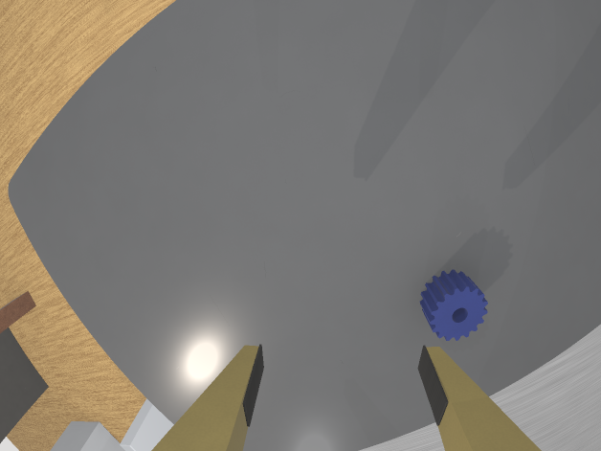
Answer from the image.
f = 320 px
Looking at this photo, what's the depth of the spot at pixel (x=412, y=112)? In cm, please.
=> Maybe 15.3 cm.
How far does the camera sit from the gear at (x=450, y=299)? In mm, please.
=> 156 mm.
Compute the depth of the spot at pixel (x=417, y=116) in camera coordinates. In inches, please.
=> That's 6.0 in.
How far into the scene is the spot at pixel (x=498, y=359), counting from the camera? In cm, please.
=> I'd say 19.3 cm.
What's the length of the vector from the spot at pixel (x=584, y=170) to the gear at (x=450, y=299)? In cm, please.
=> I'd say 13.0 cm.
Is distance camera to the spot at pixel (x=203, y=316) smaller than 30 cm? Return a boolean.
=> true
